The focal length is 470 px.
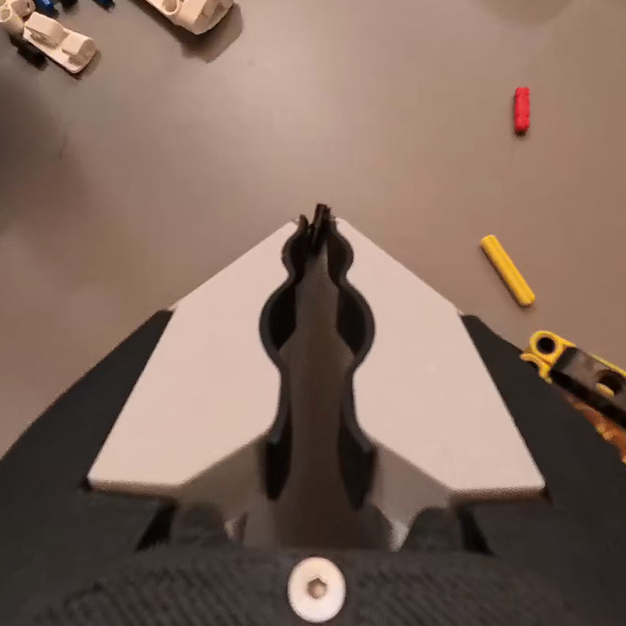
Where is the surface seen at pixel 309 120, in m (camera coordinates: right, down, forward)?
(-0.001, -0.070, 0.162)

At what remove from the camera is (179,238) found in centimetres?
16.3

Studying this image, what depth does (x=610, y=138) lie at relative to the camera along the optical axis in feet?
0.47

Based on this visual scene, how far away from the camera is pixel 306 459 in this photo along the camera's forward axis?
0.14 meters

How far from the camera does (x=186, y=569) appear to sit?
0.06 m

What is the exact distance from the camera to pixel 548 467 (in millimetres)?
69

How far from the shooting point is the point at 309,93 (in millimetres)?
164

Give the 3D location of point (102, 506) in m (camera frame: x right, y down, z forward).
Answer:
(-0.027, 0.024, 0.065)

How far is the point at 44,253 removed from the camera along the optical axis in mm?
170

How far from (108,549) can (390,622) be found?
3.4 centimetres

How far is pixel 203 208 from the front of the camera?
16.3 cm

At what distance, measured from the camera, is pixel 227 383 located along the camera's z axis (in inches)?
3.18

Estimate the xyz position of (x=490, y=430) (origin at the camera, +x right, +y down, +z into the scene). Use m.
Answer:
(0.027, 0.017, 0.074)
